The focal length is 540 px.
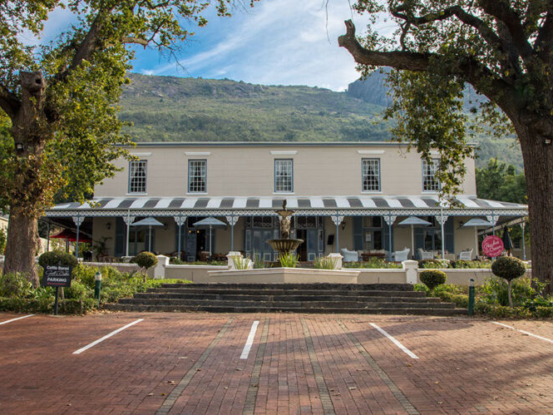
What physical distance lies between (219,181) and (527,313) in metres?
19.0

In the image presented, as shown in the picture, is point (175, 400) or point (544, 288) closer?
point (175, 400)

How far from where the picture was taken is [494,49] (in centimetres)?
1281

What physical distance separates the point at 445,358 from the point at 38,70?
37.1 feet

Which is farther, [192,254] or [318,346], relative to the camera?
[192,254]

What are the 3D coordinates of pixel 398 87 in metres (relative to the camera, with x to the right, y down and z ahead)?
(3.65, -3.58, 15.97)

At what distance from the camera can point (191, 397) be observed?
17.8ft

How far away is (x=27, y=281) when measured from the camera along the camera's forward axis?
42.2 feet

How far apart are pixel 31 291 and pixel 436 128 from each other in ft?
37.7

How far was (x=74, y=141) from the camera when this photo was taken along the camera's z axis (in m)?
14.8

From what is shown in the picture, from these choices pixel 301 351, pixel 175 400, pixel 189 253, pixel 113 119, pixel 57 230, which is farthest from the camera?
pixel 57 230

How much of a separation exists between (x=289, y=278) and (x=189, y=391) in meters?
10.5

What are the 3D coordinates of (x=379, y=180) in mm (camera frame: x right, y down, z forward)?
(5453, -1449, 28251)

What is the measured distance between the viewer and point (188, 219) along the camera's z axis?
27.4 metres

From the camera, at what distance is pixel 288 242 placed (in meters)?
18.0

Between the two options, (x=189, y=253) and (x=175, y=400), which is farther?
(x=189, y=253)

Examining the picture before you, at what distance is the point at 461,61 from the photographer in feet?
41.9

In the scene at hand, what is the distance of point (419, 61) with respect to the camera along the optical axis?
45.3 ft

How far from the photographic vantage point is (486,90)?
516 inches

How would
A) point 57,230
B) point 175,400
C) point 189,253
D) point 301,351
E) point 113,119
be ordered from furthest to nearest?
point 57,230
point 189,253
point 113,119
point 301,351
point 175,400

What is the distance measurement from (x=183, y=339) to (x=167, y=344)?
490 mm

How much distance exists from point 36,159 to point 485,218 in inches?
891

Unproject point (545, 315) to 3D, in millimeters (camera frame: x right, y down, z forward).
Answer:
(6009, 2411, 11886)
